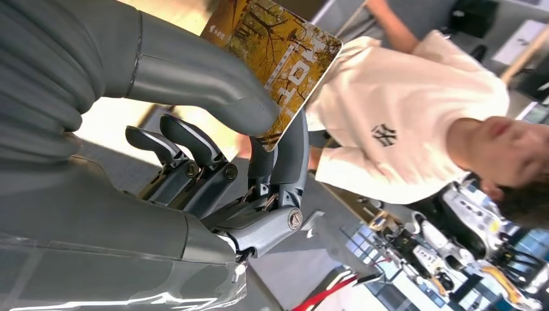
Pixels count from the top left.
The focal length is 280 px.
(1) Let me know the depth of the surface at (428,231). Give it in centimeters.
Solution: Approx. 153.3 cm
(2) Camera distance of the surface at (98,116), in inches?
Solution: Approx. 14.5 in
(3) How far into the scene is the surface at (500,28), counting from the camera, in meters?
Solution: Approx. 2.444 m
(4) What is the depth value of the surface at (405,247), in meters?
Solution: Approx. 3.403 m
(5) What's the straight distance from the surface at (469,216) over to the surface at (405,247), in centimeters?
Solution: Approx. 208.4 cm
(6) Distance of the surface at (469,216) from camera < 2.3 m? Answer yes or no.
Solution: Yes
